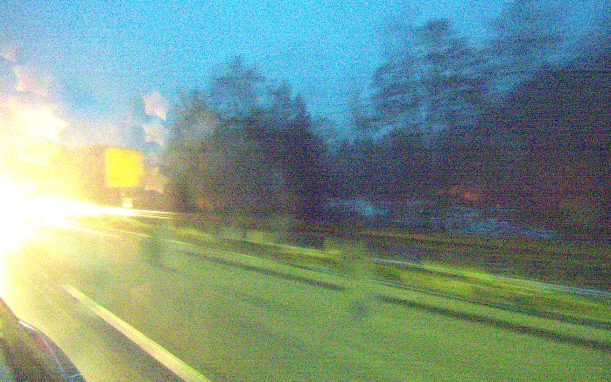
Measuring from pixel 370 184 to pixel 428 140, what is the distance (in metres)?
8.10

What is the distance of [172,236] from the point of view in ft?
34.8

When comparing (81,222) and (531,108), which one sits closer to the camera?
(81,222)

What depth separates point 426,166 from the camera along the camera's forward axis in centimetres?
3366

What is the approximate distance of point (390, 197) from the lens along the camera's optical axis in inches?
1550

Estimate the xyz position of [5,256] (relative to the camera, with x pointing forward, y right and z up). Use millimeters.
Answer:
(8016, -7448, -1625)

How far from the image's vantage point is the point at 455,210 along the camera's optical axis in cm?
2471

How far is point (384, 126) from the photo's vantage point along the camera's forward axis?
113 ft

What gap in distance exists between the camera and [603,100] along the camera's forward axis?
20539mm

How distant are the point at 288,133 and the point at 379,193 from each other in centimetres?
1436

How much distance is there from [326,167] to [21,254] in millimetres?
64718

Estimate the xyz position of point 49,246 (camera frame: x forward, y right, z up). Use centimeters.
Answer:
(945, -749, -165)

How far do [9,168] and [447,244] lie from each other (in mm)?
41825

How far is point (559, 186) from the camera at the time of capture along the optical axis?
27.3 m

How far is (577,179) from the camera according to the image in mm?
24992

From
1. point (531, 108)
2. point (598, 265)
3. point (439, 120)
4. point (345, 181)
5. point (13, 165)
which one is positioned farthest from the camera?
point (345, 181)

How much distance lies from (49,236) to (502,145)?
81.0 ft

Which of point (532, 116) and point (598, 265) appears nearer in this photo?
point (598, 265)

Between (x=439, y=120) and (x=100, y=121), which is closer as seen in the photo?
(x=100, y=121)

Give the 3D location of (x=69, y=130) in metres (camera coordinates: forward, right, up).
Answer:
(16.04, -11.70, 2.92)

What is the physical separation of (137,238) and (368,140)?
31001mm

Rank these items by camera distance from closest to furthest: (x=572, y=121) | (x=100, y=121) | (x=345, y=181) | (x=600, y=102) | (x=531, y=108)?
(x=100, y=121)
(x=572, y=121)
(x=600, y=102)
(x=531, y=108)
(x=345, y=181)

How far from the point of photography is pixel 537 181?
2783 centimetres
